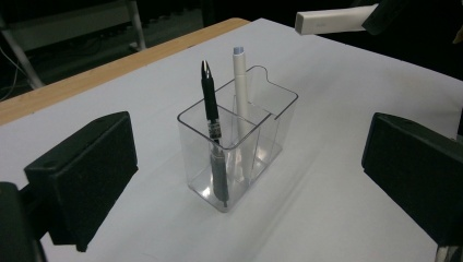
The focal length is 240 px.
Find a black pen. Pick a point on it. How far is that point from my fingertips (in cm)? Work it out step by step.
Where the fingertips would meet: at (252, 135), depth ≈ 11.2 cm
Black pen: at (217, 157), depth ≈ 19.3 cm
Ahead = object depth - fingertip depth = 19.3 - 11.2 = 8.1 cm
Right of the fingertips ≈ -2.1 cm
Down from the fingertips ≈ 2.0 cm
Total distance = sqrt(ahead^2 + right^2 + down^2) = sqrt(8.1^2 + (-2.1)^2 + 2.0^2) = 8.6 cm
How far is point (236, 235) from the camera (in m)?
0.235
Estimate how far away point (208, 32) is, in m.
0.644
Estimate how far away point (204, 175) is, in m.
0.226
